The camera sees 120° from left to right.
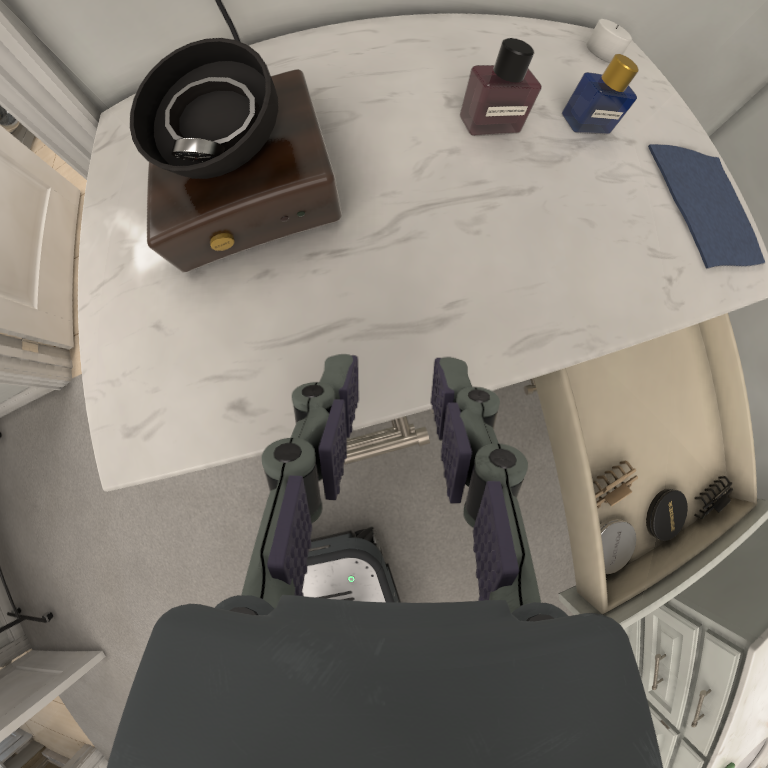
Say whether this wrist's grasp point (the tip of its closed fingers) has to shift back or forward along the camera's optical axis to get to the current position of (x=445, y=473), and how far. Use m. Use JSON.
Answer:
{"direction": "back", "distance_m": 0.023}

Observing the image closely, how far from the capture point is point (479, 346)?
25.9cm

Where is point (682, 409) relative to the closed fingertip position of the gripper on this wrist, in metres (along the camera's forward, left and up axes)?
(0.253, -0.414, -0.029)

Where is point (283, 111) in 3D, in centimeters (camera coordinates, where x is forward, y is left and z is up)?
(21.3, 7.5, 20.3)

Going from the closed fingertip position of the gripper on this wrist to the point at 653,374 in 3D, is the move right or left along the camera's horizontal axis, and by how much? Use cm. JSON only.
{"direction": "right", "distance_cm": 35.5}

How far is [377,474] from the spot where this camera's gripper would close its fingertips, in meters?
1.075

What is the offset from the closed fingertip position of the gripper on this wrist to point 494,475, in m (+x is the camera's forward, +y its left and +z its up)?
(-0.051, -0.024, -0.016)

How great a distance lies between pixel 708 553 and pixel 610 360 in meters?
0.300

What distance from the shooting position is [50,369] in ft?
3.477

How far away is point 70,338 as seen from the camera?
117.5cm

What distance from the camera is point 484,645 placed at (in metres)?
0.040

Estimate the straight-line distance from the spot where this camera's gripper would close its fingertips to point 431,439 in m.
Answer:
1.072

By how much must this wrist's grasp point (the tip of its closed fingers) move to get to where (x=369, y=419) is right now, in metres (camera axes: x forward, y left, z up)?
(0.114, 0.014, -0.018)

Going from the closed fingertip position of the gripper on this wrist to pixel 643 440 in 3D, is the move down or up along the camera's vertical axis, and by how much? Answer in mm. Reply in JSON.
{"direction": "down", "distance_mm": 66}

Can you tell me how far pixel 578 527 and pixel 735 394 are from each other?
0.319 metres

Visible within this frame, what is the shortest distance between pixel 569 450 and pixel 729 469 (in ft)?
1.136

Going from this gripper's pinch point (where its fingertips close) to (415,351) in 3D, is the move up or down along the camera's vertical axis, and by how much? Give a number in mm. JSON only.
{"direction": "up", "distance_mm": 30}

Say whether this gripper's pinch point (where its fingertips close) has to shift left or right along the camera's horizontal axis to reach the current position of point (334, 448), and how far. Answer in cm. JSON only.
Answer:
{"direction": "left", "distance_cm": 1.8}

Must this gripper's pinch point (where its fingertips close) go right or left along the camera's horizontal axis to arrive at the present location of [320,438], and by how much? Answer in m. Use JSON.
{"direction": "left", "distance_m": 0.024}

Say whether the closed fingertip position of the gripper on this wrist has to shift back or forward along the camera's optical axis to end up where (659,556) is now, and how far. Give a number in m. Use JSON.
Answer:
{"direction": "forward", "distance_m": 0.213}
